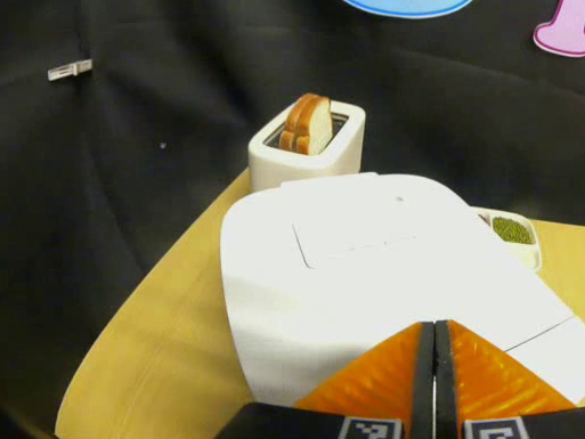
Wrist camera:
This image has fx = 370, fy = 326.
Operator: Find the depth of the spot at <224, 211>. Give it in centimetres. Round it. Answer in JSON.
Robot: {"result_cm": 65}
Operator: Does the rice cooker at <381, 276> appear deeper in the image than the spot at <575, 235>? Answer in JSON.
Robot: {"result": false}
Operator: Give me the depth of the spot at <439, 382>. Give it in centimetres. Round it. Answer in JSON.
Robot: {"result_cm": 11}
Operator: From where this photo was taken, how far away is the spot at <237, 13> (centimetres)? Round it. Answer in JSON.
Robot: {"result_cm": 57}
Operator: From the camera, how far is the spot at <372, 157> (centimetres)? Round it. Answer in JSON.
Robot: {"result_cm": 67}
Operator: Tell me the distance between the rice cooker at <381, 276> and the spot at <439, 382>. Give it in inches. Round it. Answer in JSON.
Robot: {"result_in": 6}
